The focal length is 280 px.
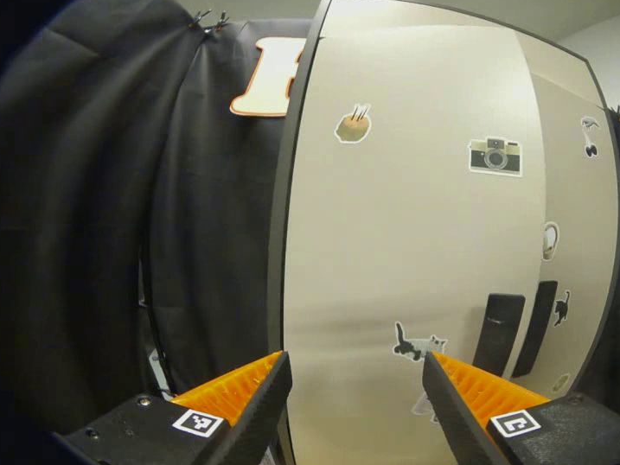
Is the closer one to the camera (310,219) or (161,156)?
(310,219)

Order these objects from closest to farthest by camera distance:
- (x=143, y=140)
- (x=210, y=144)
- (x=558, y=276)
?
(x=558, y=276) < (x=143, y=140) < (x=210, y=144)

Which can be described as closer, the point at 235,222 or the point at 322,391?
the point at 322,391

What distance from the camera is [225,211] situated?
0.667 metres

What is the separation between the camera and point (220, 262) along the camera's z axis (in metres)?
0.674

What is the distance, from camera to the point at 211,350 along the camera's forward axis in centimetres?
68.3

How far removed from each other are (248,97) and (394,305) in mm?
654

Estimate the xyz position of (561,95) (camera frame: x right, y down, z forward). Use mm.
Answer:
(353, -238, 226)

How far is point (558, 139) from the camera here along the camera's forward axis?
0.227 metres

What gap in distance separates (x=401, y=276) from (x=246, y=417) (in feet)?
0.645

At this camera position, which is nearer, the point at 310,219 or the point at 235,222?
the point at 310,219

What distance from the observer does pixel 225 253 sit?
0.674 meters

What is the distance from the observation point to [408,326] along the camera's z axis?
23.5 centimetres

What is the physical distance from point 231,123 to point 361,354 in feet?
2.155

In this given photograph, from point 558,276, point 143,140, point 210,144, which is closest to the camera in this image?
point 558,276

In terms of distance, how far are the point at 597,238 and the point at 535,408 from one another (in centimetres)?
35.6

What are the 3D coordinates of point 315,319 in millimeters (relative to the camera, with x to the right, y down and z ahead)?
(3, 100, 270)

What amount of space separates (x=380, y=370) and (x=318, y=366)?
6.8 centimetres

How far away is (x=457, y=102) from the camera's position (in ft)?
0.720

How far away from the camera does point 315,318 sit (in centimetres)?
27.0

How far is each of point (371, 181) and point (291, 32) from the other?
0.720m

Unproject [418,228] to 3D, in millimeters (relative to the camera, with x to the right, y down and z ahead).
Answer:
(97, -4, 235)

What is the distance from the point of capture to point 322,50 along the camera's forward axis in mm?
282
